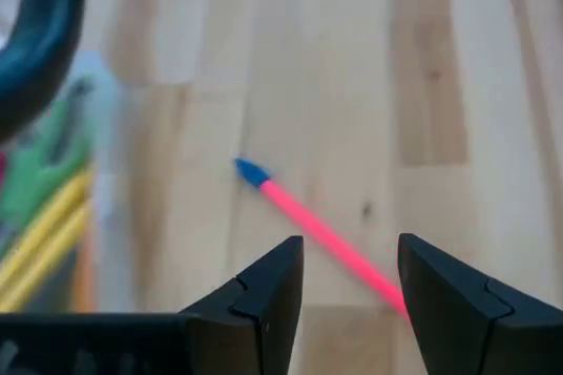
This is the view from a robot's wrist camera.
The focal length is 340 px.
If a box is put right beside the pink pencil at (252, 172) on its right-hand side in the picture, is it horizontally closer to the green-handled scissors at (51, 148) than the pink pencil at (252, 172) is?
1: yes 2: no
2
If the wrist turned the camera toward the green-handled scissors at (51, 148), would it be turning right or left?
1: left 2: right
1
